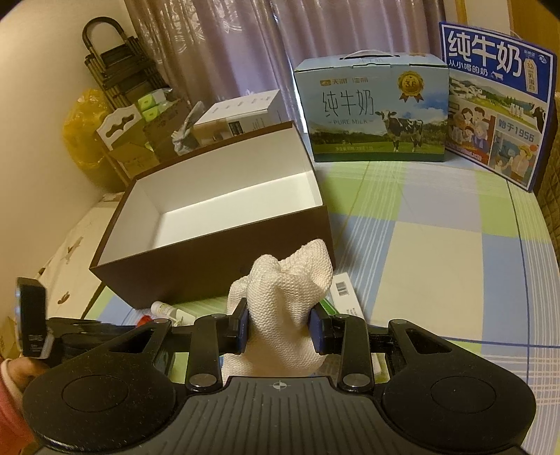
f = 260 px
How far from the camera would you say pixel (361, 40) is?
approximately 0.993 m

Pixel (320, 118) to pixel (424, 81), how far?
approximately 0.209 m

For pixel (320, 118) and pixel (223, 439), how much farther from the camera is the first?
approximately 0.410 m

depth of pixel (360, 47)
approximately 1.027 m

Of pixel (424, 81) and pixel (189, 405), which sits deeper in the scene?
pixel (424, 81)

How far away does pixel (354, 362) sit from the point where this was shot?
approximately 0.067 m

